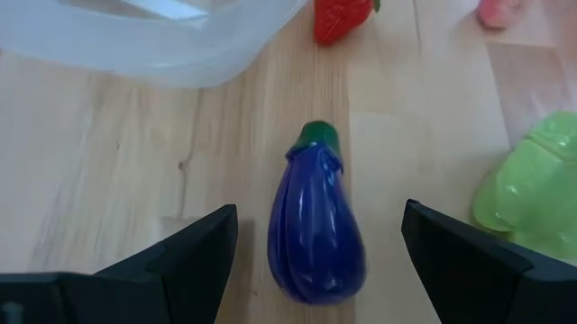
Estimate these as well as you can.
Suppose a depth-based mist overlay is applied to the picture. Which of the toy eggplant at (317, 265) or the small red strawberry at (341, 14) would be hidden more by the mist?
the small red strawberry
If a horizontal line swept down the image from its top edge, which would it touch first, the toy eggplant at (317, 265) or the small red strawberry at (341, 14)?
the small red strawberry
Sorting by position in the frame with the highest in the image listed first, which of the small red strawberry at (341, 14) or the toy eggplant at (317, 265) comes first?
the small red strawberry
